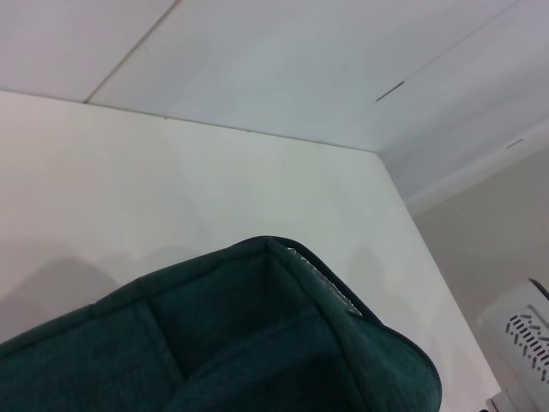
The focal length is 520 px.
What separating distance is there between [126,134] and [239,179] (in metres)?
0.14

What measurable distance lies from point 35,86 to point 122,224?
0.12 metres

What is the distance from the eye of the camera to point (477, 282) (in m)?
1.54

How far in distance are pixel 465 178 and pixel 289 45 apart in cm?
106.0

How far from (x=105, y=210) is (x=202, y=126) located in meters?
0.18

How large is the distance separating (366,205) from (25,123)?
20.44 inches

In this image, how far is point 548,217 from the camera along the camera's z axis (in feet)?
4.72

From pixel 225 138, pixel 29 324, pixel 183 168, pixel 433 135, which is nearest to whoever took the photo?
pixel 29 324

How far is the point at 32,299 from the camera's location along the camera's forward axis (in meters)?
0.34

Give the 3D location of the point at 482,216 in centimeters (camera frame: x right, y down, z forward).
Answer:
(61.8, 2.4, 152.5)

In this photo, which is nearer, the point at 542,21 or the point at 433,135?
the point at 542,21

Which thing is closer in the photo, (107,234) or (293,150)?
(107,234)

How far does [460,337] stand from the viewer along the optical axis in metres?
0.82

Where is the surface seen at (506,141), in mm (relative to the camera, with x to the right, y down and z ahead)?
(539, -153, 1198)

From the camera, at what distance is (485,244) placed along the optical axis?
1.52 m

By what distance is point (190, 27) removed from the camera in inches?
15.69

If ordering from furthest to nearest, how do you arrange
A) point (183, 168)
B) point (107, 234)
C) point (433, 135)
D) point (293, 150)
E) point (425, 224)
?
point (425, 224)
point (433, 135)
point (293, 150)
point (183, 168)
point (107, 234)

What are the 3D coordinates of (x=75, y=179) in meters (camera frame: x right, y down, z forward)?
(-0.148, -0.022, 0.404)

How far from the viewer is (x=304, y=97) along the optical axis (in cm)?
59.9

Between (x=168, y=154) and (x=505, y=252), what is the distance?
4.169 ft

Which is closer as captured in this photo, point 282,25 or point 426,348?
point 282,25

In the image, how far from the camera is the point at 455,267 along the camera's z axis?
1570mm

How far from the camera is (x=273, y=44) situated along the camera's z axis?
18.39 inches
